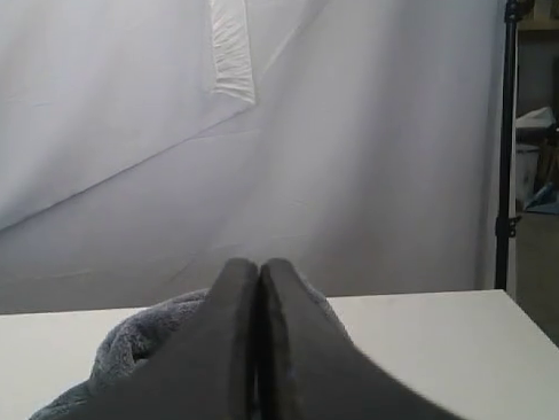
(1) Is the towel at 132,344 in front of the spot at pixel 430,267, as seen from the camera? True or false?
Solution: True
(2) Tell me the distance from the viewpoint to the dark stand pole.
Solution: 113.9 cm
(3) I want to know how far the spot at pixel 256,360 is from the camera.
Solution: 10.8 cm
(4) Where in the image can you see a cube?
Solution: I can't see the cube here.
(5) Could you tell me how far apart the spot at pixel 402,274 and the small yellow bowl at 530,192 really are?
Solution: I can't see the small yellow bowl here.
